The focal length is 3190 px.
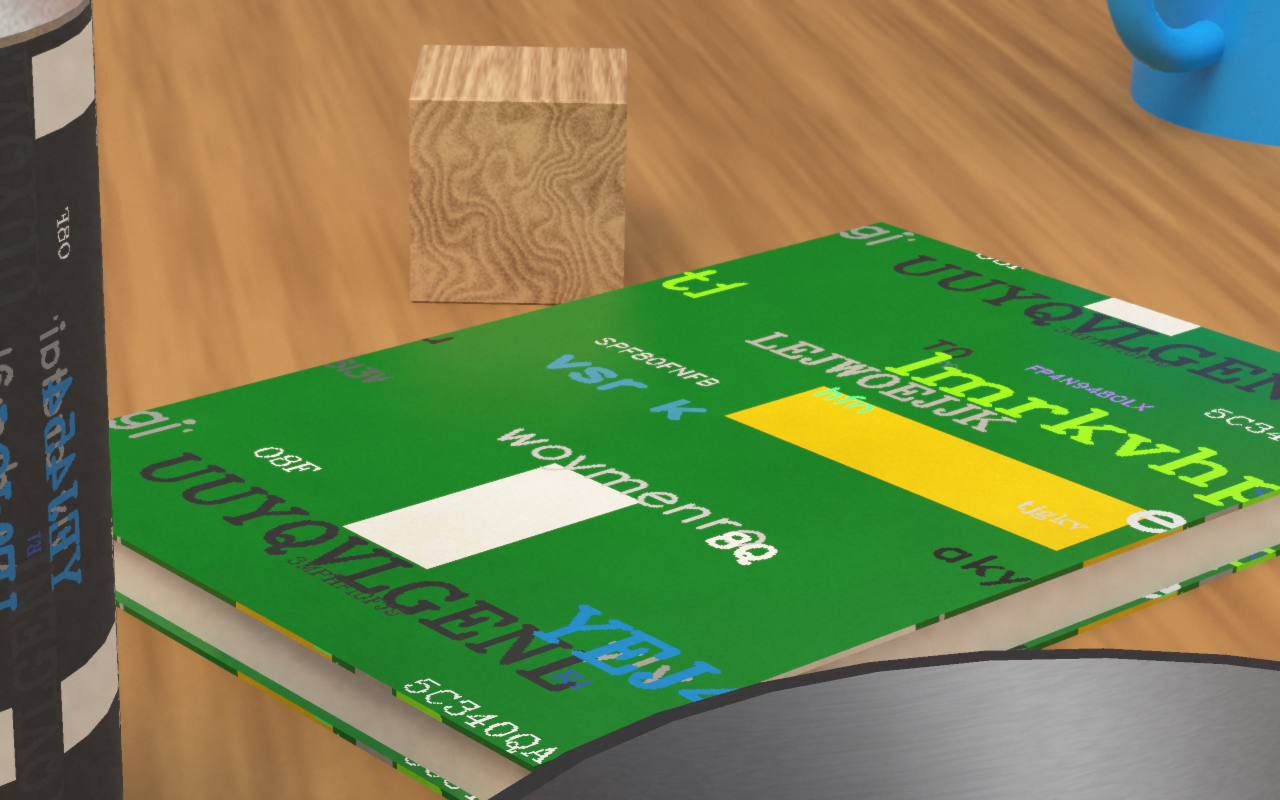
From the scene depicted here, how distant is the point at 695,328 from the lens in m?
0.561

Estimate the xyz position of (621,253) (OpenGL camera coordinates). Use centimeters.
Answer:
(-0.4, 2.8, -60.4)

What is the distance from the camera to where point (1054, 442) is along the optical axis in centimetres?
51.2

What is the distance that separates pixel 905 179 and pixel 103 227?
173mm

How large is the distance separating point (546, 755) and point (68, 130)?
0.383ft

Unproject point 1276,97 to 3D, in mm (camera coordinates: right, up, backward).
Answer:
(144, 68, -721)

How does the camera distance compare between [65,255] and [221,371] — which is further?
[221,371]

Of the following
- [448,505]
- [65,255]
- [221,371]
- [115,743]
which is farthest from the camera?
[221,371]

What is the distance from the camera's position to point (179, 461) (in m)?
0.496

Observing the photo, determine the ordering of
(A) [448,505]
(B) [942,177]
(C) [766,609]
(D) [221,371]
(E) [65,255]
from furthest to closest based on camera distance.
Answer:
(B) [942,177]
(D) [221,371]
(A) [448,505]
(C) [766,609]
(E) [65,255]

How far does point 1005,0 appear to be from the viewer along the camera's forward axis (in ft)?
2.809

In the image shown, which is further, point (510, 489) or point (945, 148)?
point (945, 148)

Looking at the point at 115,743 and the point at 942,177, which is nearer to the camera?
the point at 115,743

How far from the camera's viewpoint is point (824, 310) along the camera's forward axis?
0.572 meters

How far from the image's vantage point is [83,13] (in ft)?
1.073

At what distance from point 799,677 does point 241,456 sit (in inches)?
5.25

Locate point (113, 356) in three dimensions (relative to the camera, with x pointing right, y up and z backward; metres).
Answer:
(-0.095, 0.008, -0.576)

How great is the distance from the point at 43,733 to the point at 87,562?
1.9cm

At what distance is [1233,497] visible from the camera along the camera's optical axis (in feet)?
1.612

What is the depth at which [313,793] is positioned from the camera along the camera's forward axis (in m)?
0.418

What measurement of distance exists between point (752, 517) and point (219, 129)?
0.906 ft

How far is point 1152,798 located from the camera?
1.286ft

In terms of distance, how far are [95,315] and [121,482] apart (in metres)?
0.152
